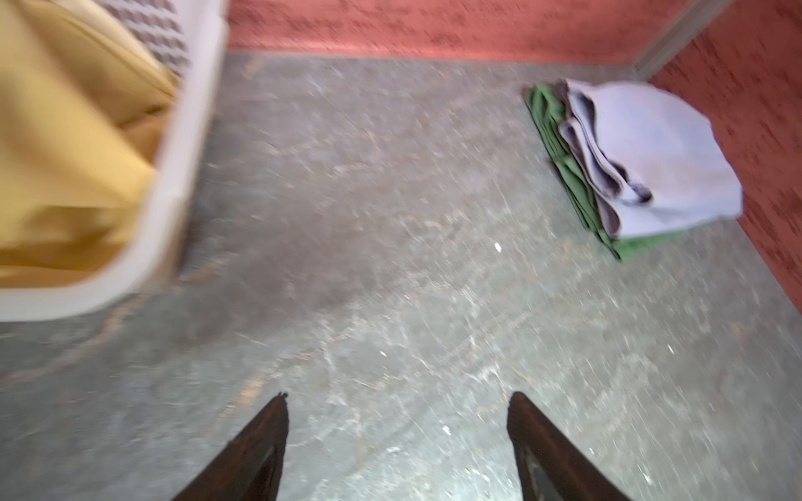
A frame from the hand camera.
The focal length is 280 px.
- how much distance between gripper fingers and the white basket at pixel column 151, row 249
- 5.6 inches
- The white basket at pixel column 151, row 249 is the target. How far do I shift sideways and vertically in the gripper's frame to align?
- 4.9 inches to the left, 0.9 inches up
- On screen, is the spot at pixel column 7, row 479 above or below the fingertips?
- below
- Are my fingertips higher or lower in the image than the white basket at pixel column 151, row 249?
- lower
